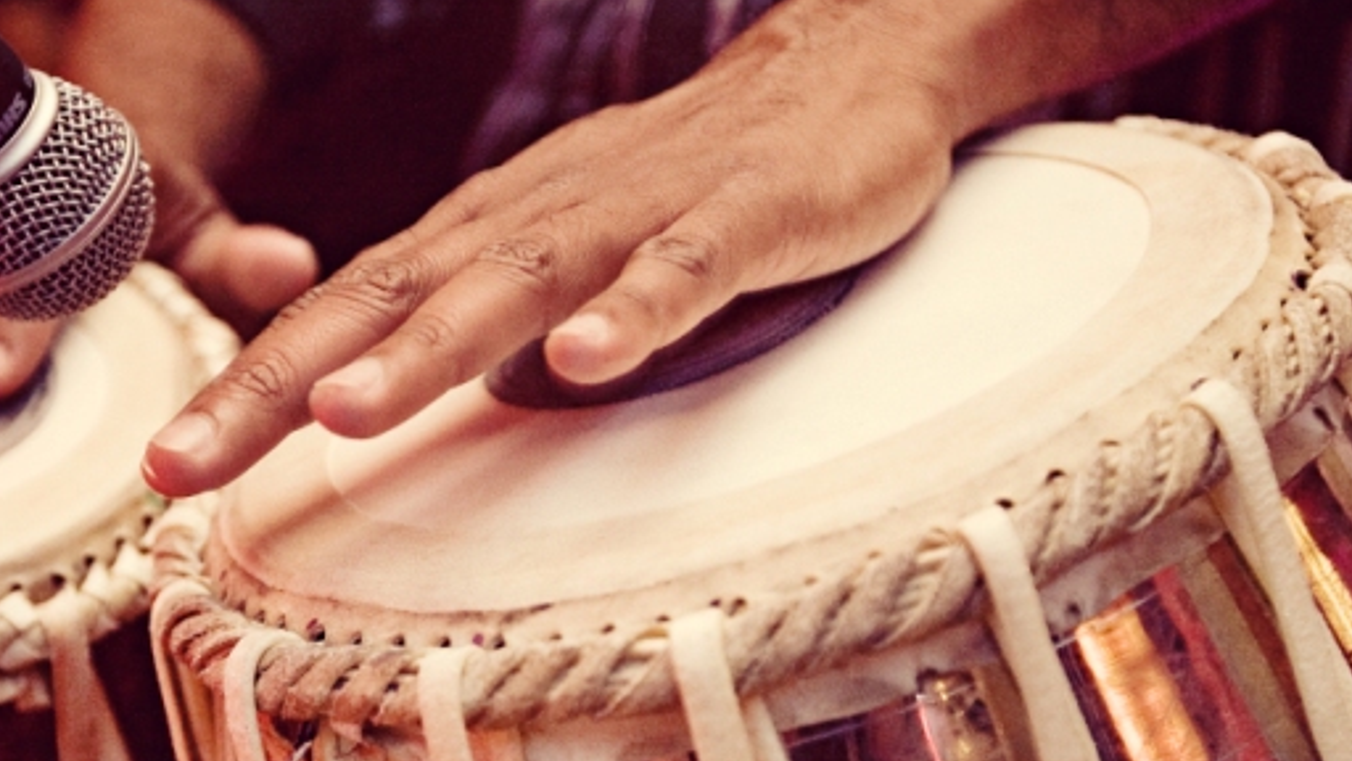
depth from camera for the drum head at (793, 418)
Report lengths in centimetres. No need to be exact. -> 45 centimetres
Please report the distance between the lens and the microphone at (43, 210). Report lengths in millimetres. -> 459 millimetres
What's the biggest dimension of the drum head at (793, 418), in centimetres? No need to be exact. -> 22 centimetres
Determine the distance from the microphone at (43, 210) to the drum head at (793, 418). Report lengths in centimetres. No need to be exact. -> 16 centimetres
